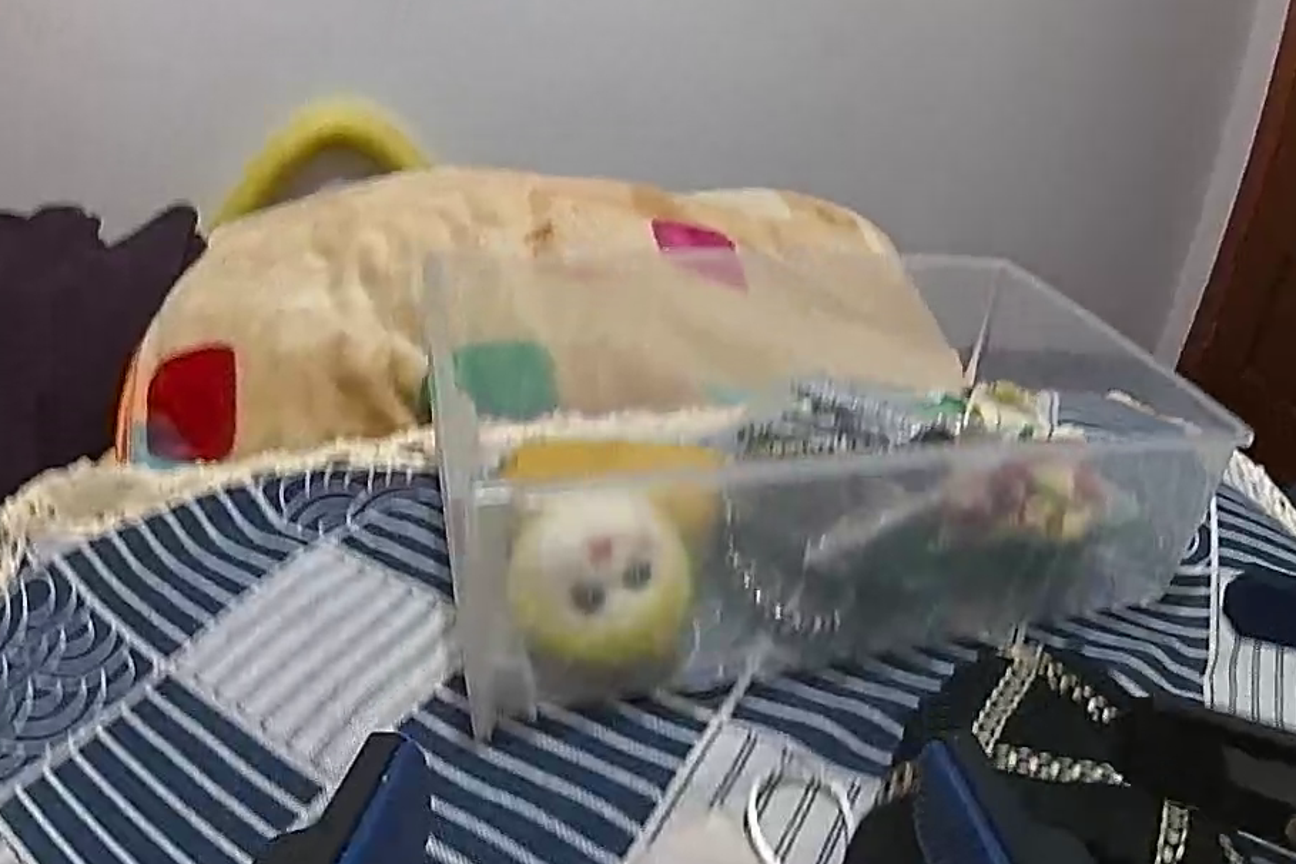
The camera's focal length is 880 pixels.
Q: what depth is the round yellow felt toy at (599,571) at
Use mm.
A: about 201 millimetres
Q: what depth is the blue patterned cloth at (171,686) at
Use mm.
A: about 222 millimetres
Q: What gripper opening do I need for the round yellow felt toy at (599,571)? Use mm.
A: about 45 millimetres
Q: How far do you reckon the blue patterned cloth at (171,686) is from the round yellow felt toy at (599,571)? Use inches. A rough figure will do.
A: about 5 inches
